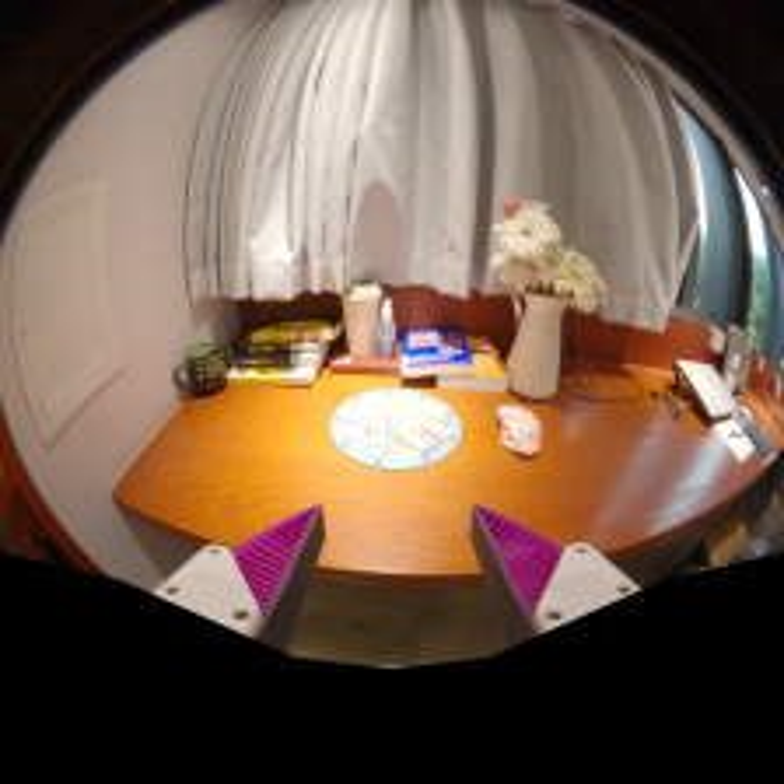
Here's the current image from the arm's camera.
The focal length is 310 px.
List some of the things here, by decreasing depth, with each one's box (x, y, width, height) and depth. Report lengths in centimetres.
book: [329, 343, 73, 31], 66.6 cm
black cable: [564, 312, 80, 90], 65.8 cm
book: [399, 326, 73, 52], 65.5 cm
book: [228, 340, 98, 28], 65.0 cm
book: [245, 318, 98, 25], 64.4 cm
book: [438, 336, 70, 56], 63.6 cm
clear spray bottle: [378, 298, 18, 62], 63.3 cm
book: [228, 364, 94, 21], 62.7 cm
white container: [343, 284, 39, 73], 62.0 cm
white pitcher vase: [508, 294, 59, 105], 56.5 cm
dark green mug: [175, 343, 53, 53], 55.5 cm
round placemat: [329, 388, 133, 81], 51.0 cm
pink scrunchie: [497, 406, 45, 49], 45.5 cm

